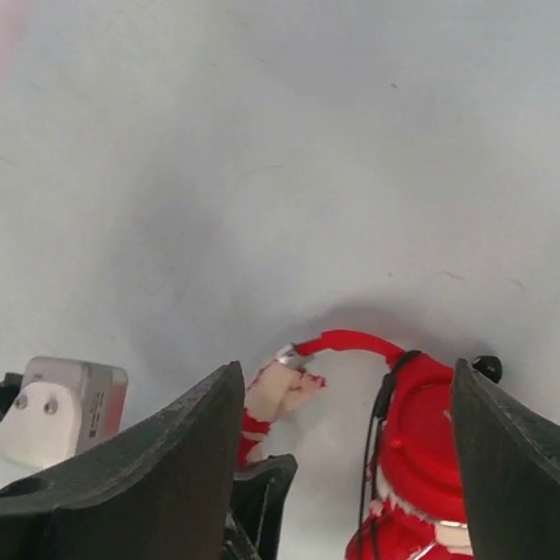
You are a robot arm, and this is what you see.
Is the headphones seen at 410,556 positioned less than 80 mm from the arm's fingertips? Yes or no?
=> No.
